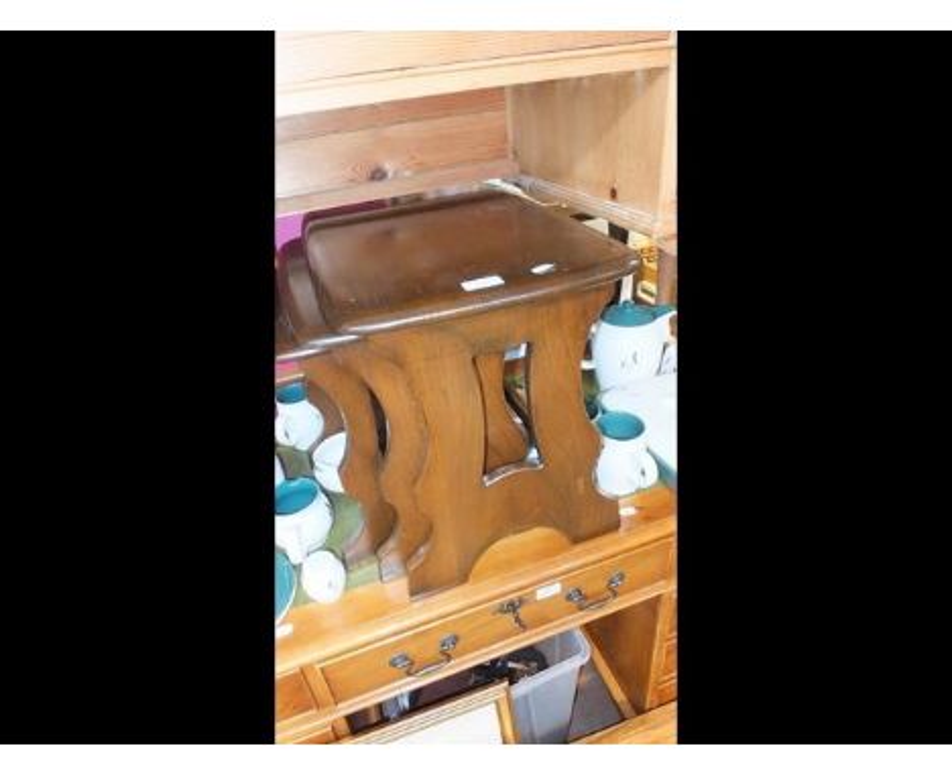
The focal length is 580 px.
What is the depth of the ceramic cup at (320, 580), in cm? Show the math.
Edges: (323, 549), (323, 604)
Real span: about 7.3 cm
Apparent span = 604 - 549 = 55 px
Depth = focal length * real span / apparent span = 580 * 7.3 / 55 = 77.0 cm
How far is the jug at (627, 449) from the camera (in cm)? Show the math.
Edges: (622, 411), (622, 498)
Real span: about 13.2 cm
Apparent span = 498 - 411 = 87 px
Depth = focal length * real span / apparent span = 580 * 13.2 / 87 = 88.0 cm
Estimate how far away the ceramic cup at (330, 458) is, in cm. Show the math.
Edges: (338, 431), (335, 494)
Real span: about 9.6 cm
Apparent span = sqrt((338 - 335)^2 + (494 - 431)^2) = 63 px
Depth = focal length * real span / apparent span = 580 * 9.6 / 63 = 88.4 cm
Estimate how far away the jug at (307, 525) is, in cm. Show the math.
Edges: (299, 477), (299, 563)
Real span: about 11.9 cm
Apparent span = 563 - 477 = 86 px
Depth = focal length * real span / apparent span = 580 * 11.9 / 86 = 80.3 cm
